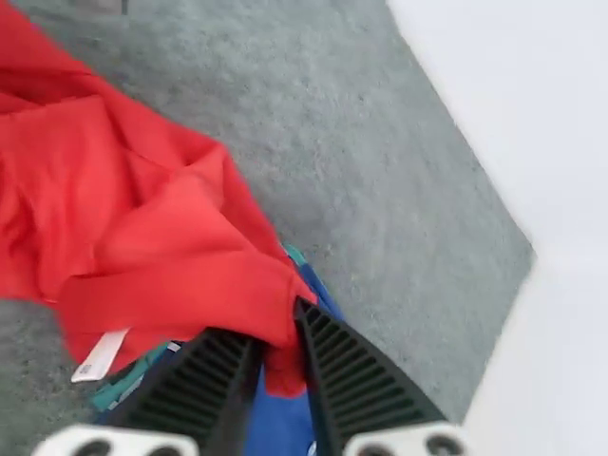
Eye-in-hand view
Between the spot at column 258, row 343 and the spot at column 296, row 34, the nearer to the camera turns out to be the spot at column 258, row 343.
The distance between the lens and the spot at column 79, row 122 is 217 mm.
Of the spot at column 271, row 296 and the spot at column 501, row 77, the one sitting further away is the spot at column 501, row 77.
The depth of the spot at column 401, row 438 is 74 mm.
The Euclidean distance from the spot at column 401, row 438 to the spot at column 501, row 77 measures 417 mm.
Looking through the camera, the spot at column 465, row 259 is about 508 mm away.
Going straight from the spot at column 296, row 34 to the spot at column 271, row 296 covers 289 mm.
